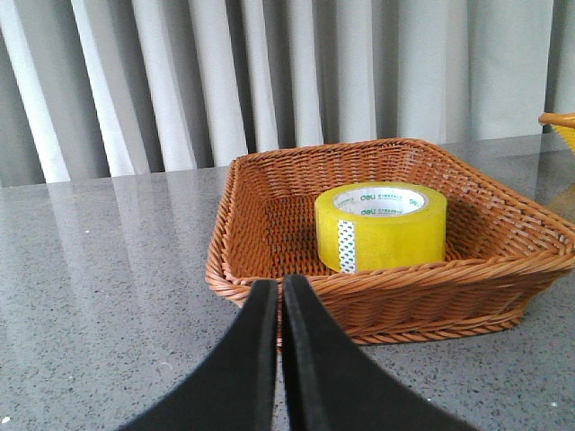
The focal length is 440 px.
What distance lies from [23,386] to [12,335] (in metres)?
0.07

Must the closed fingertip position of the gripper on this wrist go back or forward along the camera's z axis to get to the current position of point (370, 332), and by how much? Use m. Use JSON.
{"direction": "forward", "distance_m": 0.170}

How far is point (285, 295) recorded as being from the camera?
3.93 inches

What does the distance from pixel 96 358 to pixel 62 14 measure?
0.60m

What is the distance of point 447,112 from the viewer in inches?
29.74

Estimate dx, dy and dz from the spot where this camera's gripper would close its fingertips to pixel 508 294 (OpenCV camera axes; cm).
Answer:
(13.4, 2.6, 15.6)

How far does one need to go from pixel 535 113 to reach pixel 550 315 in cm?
52.7

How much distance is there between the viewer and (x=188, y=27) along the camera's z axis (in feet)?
2.35

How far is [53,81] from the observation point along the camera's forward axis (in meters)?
0.70

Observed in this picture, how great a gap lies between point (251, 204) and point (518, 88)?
0.52 m

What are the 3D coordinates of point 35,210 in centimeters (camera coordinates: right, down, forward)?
(-34.8, 1.7, 61.5)

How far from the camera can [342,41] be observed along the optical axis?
0.71 m

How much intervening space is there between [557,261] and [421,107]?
1.764 ft

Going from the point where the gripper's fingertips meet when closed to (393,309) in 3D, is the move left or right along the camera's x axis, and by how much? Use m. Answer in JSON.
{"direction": "right", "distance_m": 0.065}

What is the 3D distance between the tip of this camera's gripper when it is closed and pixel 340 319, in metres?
0.17

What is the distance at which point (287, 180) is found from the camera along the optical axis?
548 millimetres

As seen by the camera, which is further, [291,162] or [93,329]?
[291,162]

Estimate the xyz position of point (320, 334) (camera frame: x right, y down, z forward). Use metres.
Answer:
(0.006, 0.026, 0.083)

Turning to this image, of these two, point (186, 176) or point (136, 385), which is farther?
point (186, 176)

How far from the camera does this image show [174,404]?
6.2 cm

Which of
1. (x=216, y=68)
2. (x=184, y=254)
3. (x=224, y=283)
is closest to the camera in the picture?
(x=224, y=283)

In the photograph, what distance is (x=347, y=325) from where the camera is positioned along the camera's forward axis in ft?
0.92

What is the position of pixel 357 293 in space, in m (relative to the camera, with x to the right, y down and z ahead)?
(0.039, 0.053, 0.249)

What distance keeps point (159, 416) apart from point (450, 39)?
2.498ft

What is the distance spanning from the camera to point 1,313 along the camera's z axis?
0.37 m

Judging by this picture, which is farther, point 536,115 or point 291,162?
point 536,115

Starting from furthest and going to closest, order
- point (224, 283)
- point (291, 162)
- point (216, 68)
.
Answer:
point (216, 68), point (291, 162), point (224, 283)
